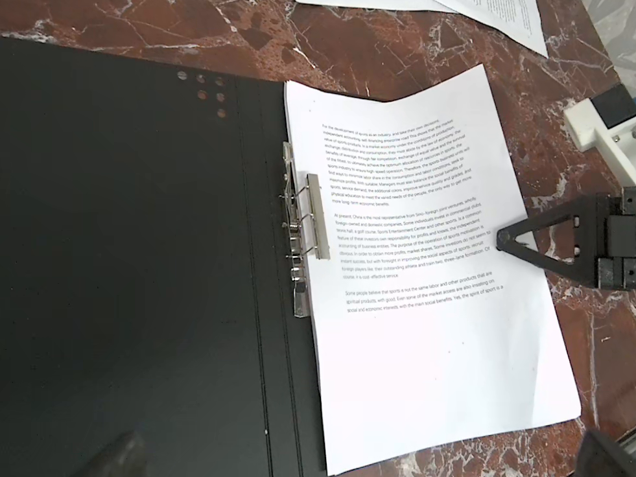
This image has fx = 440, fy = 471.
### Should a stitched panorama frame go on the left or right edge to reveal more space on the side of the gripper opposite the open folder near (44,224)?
Right.

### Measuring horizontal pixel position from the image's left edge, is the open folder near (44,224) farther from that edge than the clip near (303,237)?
No.

